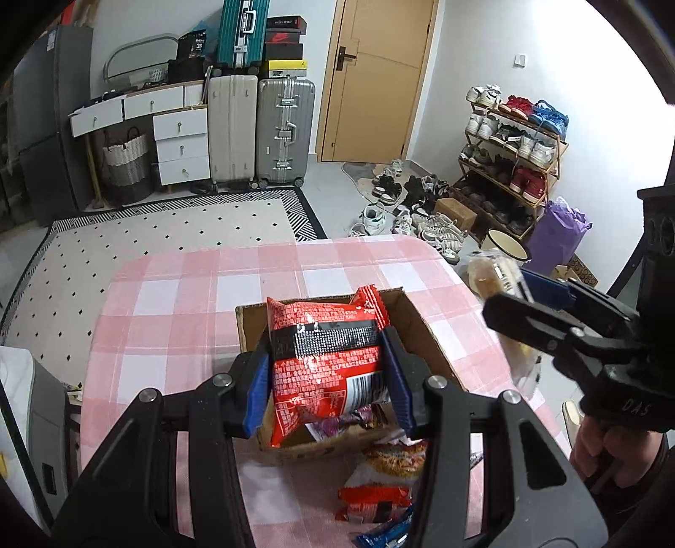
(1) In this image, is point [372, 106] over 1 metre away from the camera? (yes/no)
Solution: Yes.
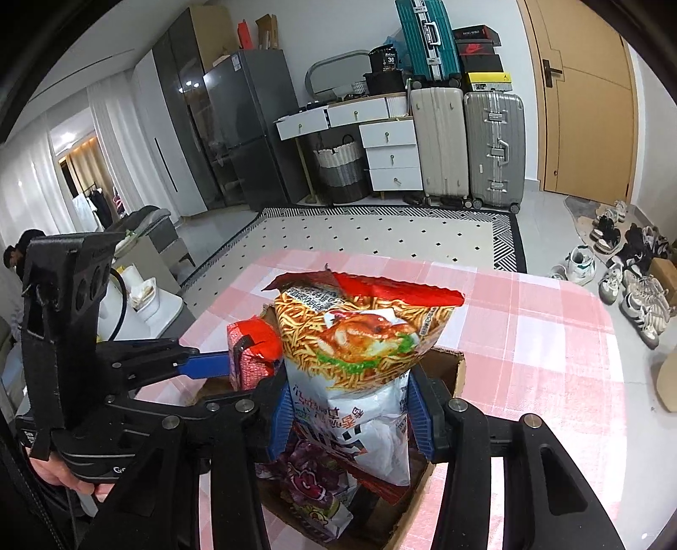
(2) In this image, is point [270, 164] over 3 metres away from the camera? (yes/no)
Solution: No.
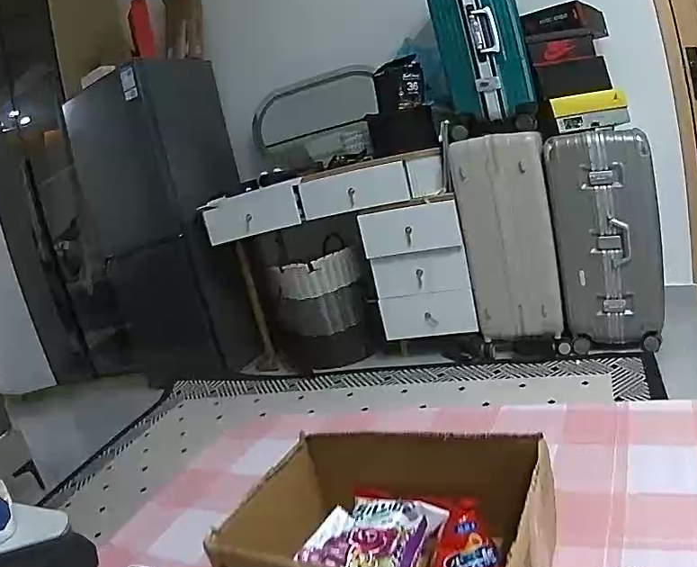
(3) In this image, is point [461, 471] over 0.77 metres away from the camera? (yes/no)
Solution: No.
